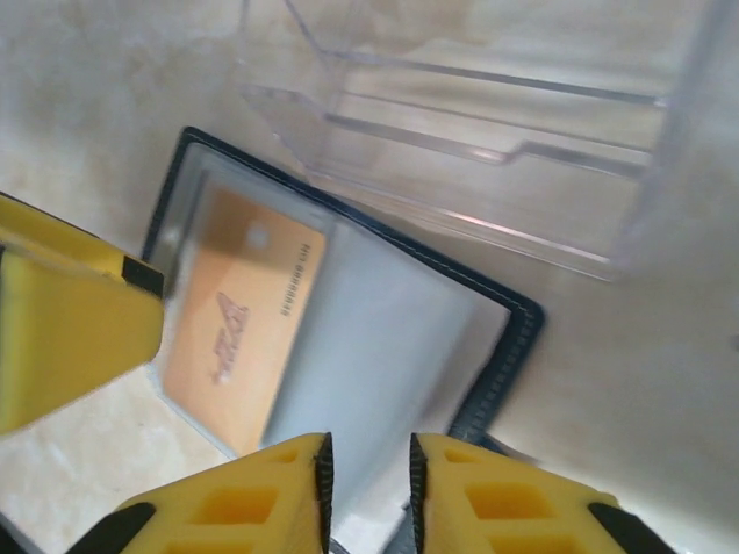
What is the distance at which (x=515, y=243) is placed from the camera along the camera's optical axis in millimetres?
130

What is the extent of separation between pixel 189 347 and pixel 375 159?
0.328 feet

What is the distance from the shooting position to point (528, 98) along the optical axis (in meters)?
0.13

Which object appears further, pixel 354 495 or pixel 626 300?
pixel 354 495

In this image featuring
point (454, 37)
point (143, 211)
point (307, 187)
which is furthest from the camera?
point (143, 211)

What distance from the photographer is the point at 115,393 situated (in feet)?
0.71

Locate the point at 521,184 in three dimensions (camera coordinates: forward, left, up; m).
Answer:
(0.129, -0.043, 0.026)

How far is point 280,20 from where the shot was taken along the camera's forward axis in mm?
172

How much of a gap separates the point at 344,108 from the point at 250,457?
0.12 meters

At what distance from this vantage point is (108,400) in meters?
0.22

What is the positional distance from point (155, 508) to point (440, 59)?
13.7cm

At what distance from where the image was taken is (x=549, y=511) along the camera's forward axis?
0.203 feet

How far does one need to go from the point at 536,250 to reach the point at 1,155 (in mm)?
315

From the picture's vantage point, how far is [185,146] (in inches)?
7.72

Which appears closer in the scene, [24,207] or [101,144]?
[24,207]

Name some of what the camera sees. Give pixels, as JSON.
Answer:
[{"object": "clear acrylic stand", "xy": [486, 127]}]

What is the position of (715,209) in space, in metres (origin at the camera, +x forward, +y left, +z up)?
(0.108, -0.082, 0.016)

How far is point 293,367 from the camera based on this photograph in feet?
0.51
